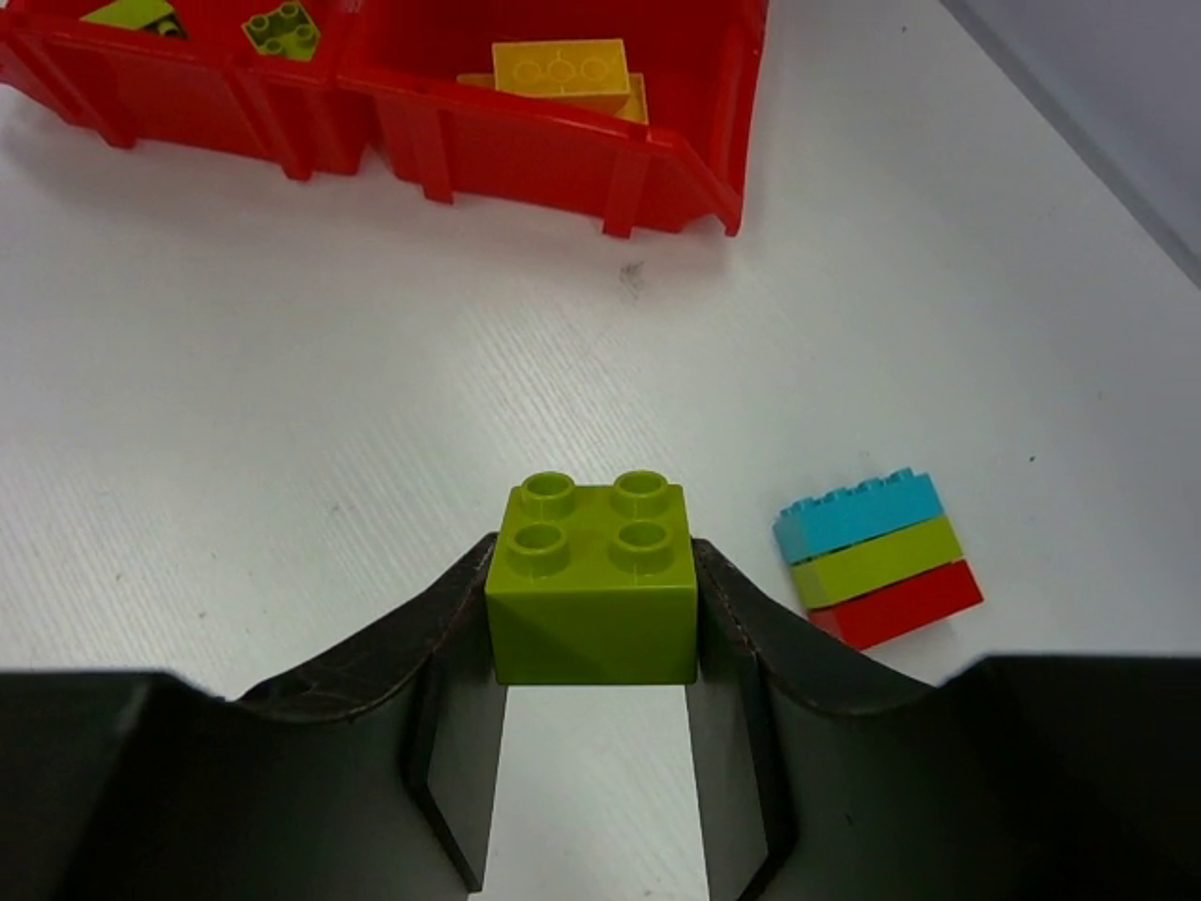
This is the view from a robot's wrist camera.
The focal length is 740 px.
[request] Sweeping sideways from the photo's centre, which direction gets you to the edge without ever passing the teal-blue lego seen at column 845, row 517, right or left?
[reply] left
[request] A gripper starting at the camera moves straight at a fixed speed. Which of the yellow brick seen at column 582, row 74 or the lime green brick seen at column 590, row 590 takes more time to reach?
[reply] the yellow brick
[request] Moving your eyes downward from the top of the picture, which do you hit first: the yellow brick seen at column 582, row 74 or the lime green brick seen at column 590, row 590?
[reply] the yellow brick
